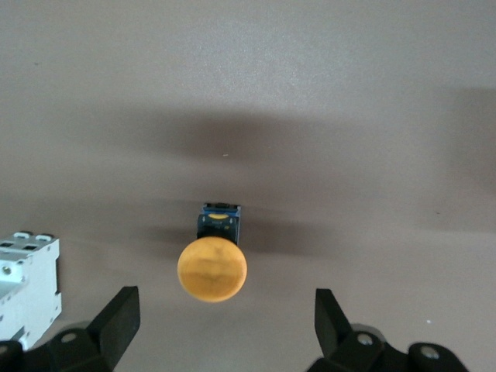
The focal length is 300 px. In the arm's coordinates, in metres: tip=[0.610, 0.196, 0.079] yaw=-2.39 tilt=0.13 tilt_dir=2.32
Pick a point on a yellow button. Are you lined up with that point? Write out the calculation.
Yellow button: pixel (212, 263)
Spot straight below the gripper: (230, 292)
Error right in the image ≈ -0.009 m
Error up in the image ≈ 0.018 m
Image right, in the arm's axes = (cos(yaw), sin(yaw)) = (cos(-2.39), sin(-2.39)) = (-0.731, -0.683)
Image up, in the arm's axes = (-sin(yaw), cos(yaw)) = (0.683, -0.731)
Move = error right · image right + error up · image up = -0.009 · (-0.731, -0.683) + 0.018 · (0.683, -0.731) = (0.019, -0.007) m
Target = tip + move = (0.610, 0.196) + (0.019, -0.007) = (0.629, 0.189) m
Length of the move = √(0.019² + (-0.007)²) = 0.02025 m
Lined up (within 0.02 m)? 0.02025 ≥ 0.02, so no
